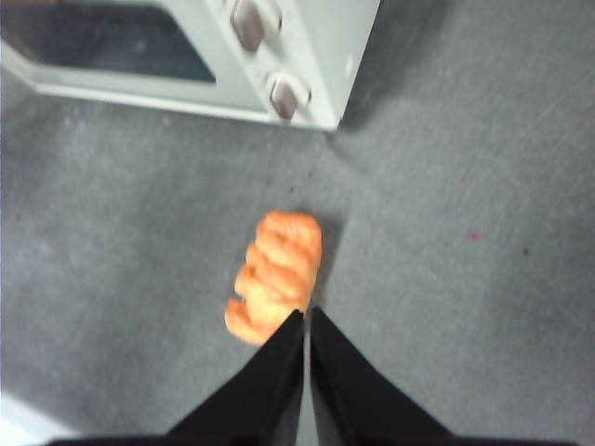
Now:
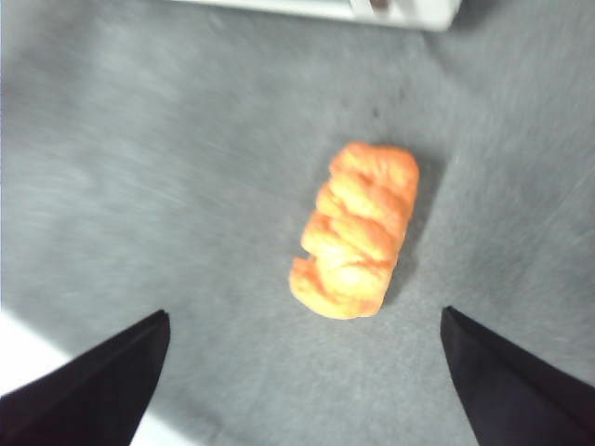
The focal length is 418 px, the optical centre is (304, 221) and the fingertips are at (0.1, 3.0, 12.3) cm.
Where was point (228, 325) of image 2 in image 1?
[174, 363]
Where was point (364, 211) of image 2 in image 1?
[281, 261]
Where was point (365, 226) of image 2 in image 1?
[281, 272]
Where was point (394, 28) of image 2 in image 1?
[300, 129]
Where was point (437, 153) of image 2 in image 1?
[337, 218]
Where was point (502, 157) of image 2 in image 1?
[382, 219]
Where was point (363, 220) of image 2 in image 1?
[280, 268]
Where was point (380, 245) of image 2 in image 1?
[293, 286]
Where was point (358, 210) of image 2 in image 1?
[276, 260]
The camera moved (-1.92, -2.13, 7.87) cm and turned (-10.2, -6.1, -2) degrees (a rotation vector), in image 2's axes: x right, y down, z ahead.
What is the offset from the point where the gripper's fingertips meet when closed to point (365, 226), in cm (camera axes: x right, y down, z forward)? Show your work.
Same point in image 1: (281, 272)
Lens distortion: small
With the camera's turn undone = (281, 272) rotated by (10.2, 6.1, 2) degrees = (325, 197)
Parallax in x = 325 - 365 = -40 px
Pixels from centre = 325 - 304 = 21 px
Depth = (focal length * move right - pixels from centre * move ahead) / parallax = (418 * (-1.92) - 21 * 7.87) / (-40) = (-802.56 - 165.27) / (-40) = -967.83 / (-40) = 24.2 cm
Right of the camera = (x - centre x) * depth / focal length = (365 - 304) * 24.2 / 418 = 3.5 cm
Down from the camera = (y - centre y) * depth / focal length = (226 - 221) * 24.2 / 418 = 0.3 cm
From the fingertips = (right, down, depth) - fingertips = (3.5, 0.3, 24.2) - (0.1, 3.0, 12.3) = (3.4, -2.7, 11.9) cm
Between the fingers? no
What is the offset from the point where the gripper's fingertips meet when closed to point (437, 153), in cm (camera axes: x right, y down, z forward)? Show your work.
Same point in image 1: (337, 218)
Lens distortion: small
With the camera's turn undone = (337, 218) rotated by (10.2, 6.1, 2) degrees = (385, 144)
Parallax in x = 385 - 437 = -52 px
Pixels from centre = 385 - 304 = 81 px
Depth = (focal length * move right - pixels from centre * move ahead) / parallax = (418 * (-1.92) - 81 * 7.87) / (-52) = (-802.56 - 637.47) / (-52) = -1440.03 / (-52) = 27.7 cm
Right of the camera = (x - centre x) * depth / focal length = (437 - 304) * 27.7 / 418 = 8.8 cm
Down from the camera = (y - centre y) * depth / focal length = (153 - 221) * 27.7 / 418 = -4.5 cm
From the fingertips = (right, down, depth) - fingertips = (8.8, -4.5, 27.7) - (0.1, 3.0, 12.3) = (8.7, -7.5, 15.4) cm
Between the fingers? no
